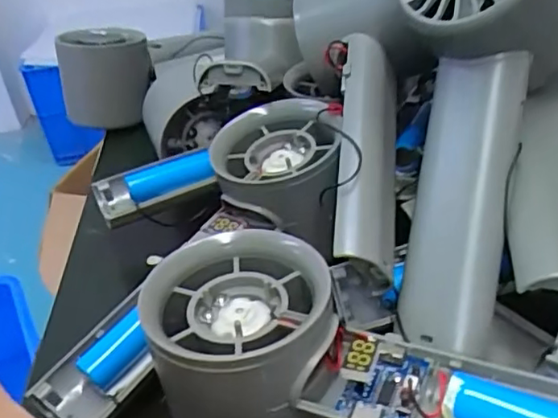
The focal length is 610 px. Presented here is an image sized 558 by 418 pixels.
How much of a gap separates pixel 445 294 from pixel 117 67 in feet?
0.913

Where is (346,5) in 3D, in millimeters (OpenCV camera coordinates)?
(30, -91, 269)

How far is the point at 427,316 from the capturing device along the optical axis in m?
0.203

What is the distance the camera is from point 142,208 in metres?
0.268

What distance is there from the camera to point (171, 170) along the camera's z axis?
0.285 m

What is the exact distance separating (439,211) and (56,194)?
88.3 centimetres

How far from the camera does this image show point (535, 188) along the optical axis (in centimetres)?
20.7

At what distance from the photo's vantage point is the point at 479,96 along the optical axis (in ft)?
0.685

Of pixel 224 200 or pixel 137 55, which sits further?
pixel 137 55

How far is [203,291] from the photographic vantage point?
7.58 inches

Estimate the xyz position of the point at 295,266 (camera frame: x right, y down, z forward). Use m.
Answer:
(0.005, 0.018, 0.194)

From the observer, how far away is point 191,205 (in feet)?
0.902

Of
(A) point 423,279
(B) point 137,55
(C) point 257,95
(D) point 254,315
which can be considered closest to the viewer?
(D) point 254,315

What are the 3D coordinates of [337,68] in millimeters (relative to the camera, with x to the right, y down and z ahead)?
(25, -59, 255)

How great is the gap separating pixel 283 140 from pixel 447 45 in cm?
8.1

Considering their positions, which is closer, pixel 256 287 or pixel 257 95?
pixel 256 287

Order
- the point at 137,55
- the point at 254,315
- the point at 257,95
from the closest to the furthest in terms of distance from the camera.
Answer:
the point at 254,315
the point at 257,95
the point at 137,55

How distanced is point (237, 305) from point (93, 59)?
0.255 metres

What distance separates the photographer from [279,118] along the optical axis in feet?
0.880

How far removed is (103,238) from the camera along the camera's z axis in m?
0.298

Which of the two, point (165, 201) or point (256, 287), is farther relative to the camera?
point (165, 201)

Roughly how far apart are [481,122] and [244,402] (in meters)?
0.121

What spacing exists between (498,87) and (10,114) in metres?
1.953
